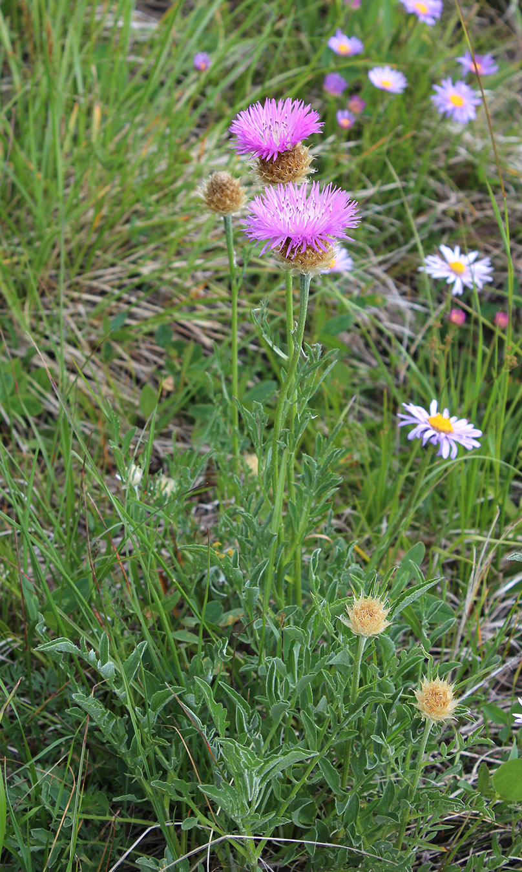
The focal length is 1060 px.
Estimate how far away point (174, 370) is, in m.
0.680
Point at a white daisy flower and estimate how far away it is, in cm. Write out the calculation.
Position in the image: (439, 429)
Opposite edges: (400, 413), (479, 446)
Size in pixels = sqrt((479 - 400)^2 + (446 - 413)^2) = 86 px
Real size: about 4.3 cm
Depth = focal length * real size / size in pixels = 1060 * 4.3 / 86 = 53.0 cm
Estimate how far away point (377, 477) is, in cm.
61.1
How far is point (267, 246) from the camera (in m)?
0.412
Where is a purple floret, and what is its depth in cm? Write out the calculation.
Position in the image: (300, 217)
Opposite edges: (243, 222), (356, 211)
Size in pixels = sqrt((356 - 243)^2 + (222 - 211)^2) = 114 px
Real size: about 4.4 cm
Depth = focal length * real size / size in pixels = 1060 * 4.4 / 114 = 40.9 cm
